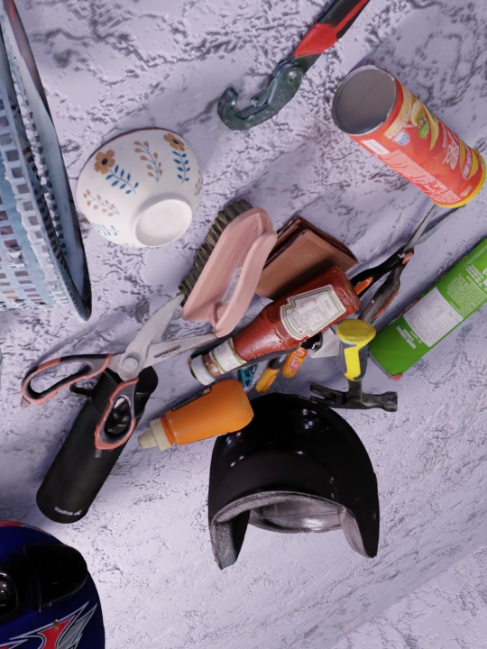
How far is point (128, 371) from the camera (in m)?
0.861
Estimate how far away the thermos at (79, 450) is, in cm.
97.2
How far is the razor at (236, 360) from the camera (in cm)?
101.2
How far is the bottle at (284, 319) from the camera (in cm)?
94.4
